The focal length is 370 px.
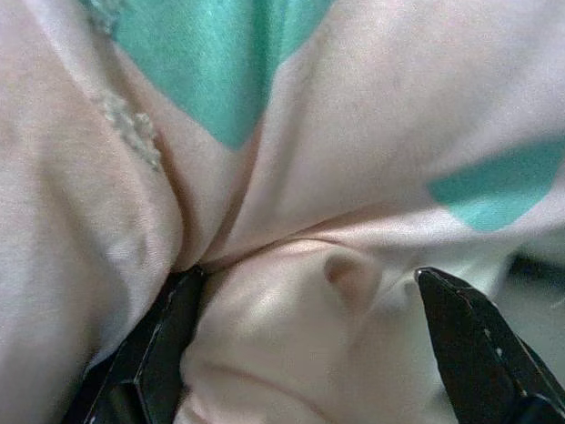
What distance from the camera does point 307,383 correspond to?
93mm

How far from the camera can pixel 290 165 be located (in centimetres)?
7.2

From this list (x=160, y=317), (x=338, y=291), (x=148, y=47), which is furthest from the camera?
(x=338, y=291)

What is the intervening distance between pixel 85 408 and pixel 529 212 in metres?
0.106

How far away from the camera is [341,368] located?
0.334 feet

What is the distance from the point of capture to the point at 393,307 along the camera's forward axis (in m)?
0.113

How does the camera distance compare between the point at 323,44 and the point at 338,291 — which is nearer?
the point at 323,44

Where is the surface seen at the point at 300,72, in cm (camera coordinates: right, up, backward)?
(0.3, 2.3, -6.1)

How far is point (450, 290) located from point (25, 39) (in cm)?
9.6

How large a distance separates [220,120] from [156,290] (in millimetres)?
36

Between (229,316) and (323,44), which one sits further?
(229,316)

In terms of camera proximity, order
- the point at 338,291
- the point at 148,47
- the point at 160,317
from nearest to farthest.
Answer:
the point at 148,47, the point at 160,317, the point at 338,291

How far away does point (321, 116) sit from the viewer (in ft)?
0.216

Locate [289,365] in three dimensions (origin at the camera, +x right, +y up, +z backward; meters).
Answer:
(0.002, -0.038, -0.093)

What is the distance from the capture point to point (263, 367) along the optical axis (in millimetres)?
90

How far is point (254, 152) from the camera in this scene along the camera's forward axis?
0.068 m

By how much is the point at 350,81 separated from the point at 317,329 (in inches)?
2.53

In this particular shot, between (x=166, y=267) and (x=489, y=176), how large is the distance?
0.240 ft

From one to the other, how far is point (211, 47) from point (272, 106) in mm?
13

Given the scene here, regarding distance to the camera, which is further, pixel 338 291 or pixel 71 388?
pixel 338 291

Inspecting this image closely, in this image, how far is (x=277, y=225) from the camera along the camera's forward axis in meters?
0.087

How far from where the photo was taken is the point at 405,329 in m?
0.111

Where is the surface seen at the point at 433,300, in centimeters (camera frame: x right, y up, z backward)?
(4.0, -2.4, -9.8)
